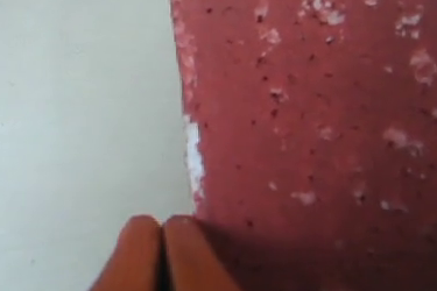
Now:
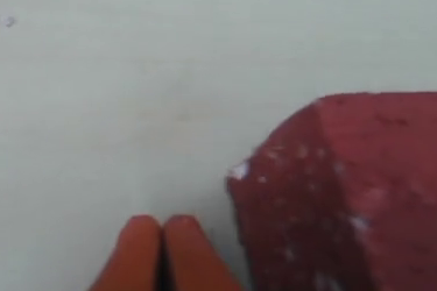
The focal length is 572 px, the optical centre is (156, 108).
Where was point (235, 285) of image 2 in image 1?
on the gripper
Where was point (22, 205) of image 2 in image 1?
out of view
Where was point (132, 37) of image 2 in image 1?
out of view
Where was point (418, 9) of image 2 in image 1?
out of view
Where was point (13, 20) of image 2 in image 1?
out of view
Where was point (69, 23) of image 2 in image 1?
out of view
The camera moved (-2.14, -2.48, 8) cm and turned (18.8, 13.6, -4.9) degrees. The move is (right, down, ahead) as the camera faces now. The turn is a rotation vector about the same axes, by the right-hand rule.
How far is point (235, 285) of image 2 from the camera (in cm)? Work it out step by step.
Same point in image 1: it moves with the camera, so can't triangulate
Estimated depth ≈ 8.8 cm
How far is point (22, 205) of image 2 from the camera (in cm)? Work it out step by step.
Same point in image 1: out of view, so can't triangulate
Estimated depth ≈ 13.3 cm
